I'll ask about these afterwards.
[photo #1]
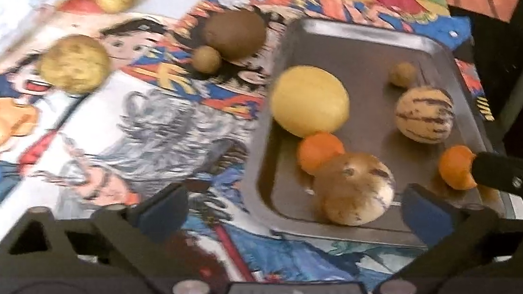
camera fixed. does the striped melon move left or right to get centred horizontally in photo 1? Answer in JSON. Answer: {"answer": "left"}
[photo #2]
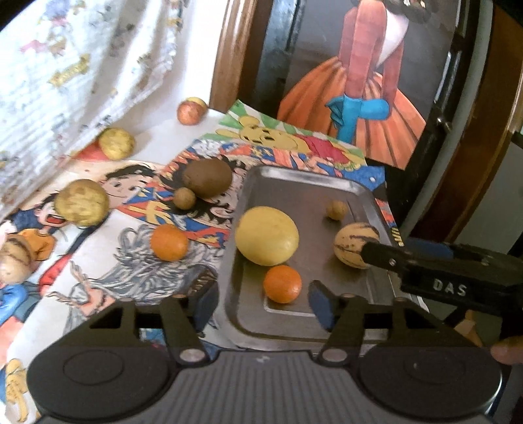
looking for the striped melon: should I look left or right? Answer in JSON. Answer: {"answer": "right"}
